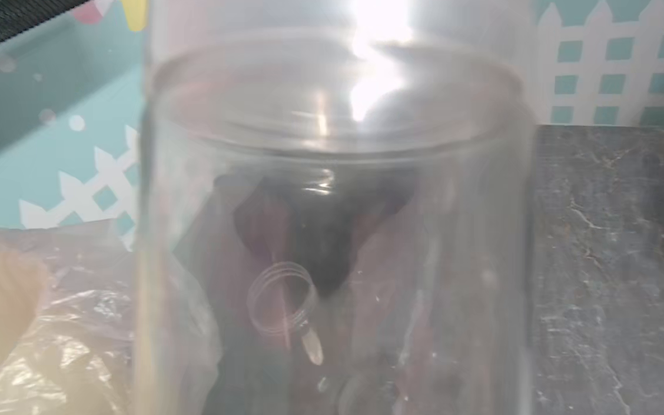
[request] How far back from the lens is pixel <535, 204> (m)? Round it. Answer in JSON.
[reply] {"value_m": 0.51}
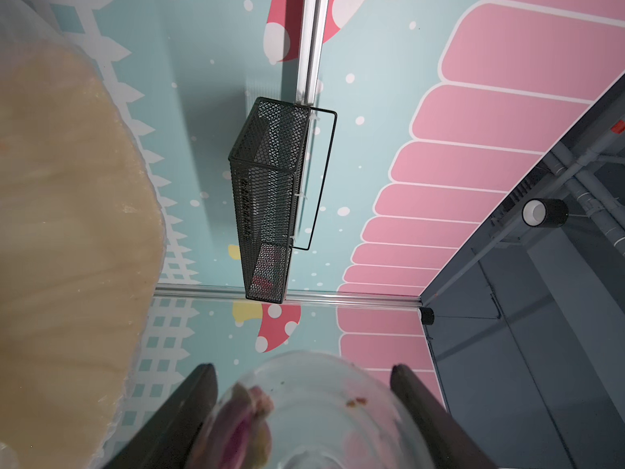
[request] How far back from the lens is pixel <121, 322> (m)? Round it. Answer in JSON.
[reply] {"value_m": 0.24}
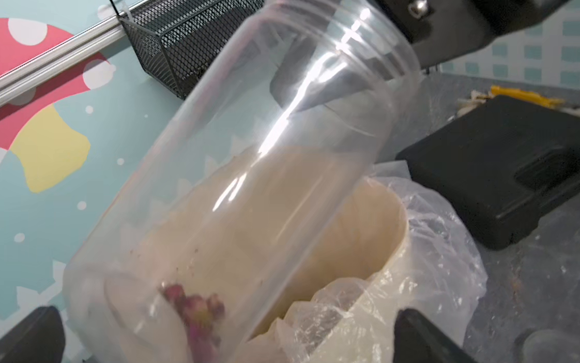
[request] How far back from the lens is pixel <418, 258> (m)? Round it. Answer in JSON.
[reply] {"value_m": 0.25}
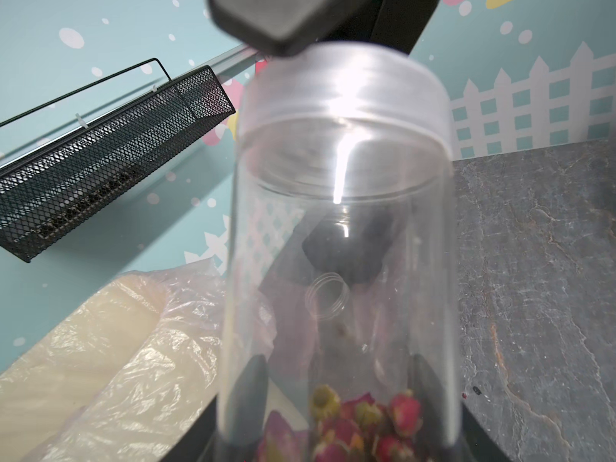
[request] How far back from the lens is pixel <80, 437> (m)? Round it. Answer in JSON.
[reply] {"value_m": 0.15}
